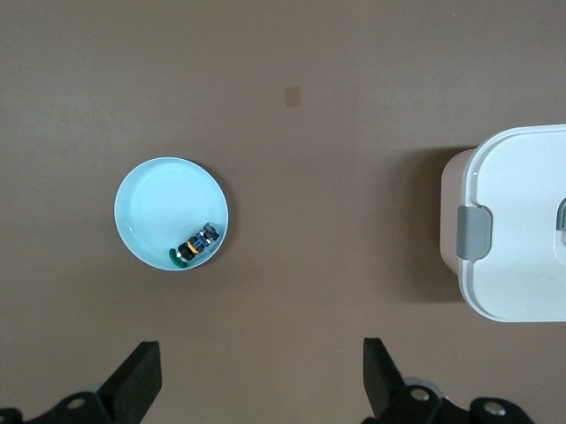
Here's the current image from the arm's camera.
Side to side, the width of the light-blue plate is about 7.3 inches.
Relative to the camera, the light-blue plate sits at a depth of 22.0 inches.
